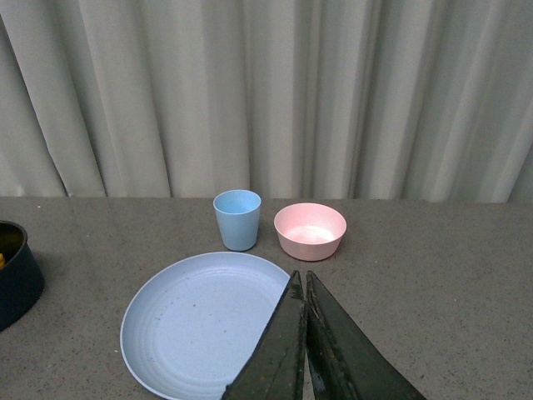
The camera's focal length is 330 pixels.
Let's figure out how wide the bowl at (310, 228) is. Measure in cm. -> approximately 11.4 centimetres
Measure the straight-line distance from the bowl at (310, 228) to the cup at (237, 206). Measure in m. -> approximately 0.138 metres
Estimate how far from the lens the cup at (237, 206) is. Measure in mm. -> approximately 578 millimetres
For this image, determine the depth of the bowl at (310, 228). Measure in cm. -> approximately 60.2 centimetres
